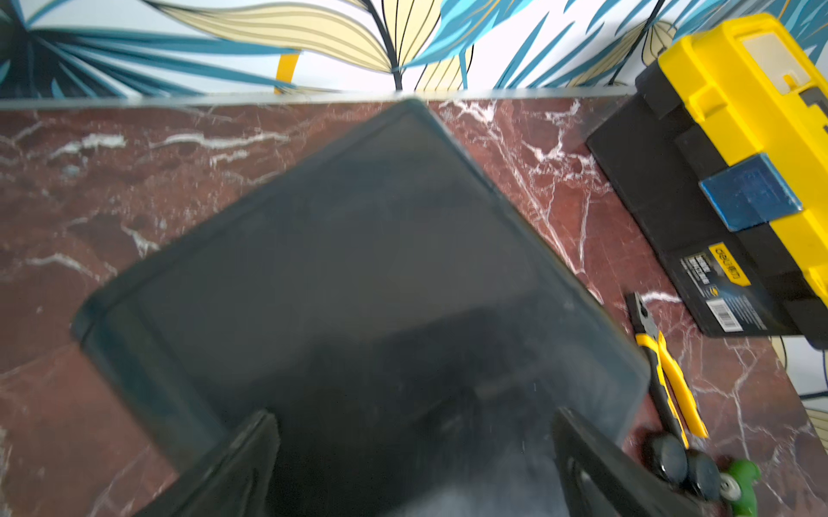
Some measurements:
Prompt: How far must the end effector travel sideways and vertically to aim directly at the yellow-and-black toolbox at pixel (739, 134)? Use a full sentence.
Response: The alignment correction needed for the yellow-and-black toolbox at pixel (739, 134) in the gripper's frame is 348 millimetres to the right and 59 millimetres up.

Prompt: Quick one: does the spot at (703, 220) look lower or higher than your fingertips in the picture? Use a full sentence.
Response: The spot at (703, 220) is higher in the picture.

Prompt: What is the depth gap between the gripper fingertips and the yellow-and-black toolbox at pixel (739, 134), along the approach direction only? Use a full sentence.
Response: The approach-axis offset between the TCP and the yellow-and-black toolbox at pixel (739, 134) is 268 millimetres.

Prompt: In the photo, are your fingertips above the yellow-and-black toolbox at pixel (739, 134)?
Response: No.

